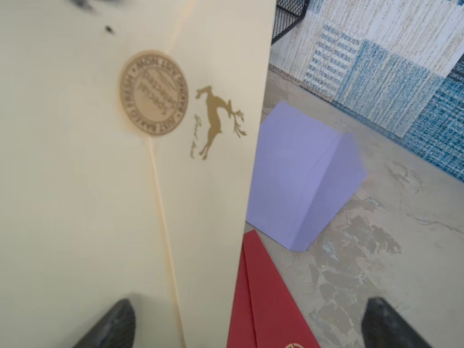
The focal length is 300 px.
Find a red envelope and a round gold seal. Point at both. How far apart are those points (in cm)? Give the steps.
Red envelope: at (270, 334), depth ≈ 25.2 cm
Round gold seal: at (153, 84), depth ≈ 9.5 cm
Difference in the image plane ≈ 17.1 cm
Depth difference = 25.2 − 9.5 = 15.7 cm
Distance = √(difference in the image plane² + depth difference²) = √(17.1² + 15.7²) = 23.2 cm
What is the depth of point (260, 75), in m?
0.135
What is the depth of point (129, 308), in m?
0.093
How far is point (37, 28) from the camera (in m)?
0.072
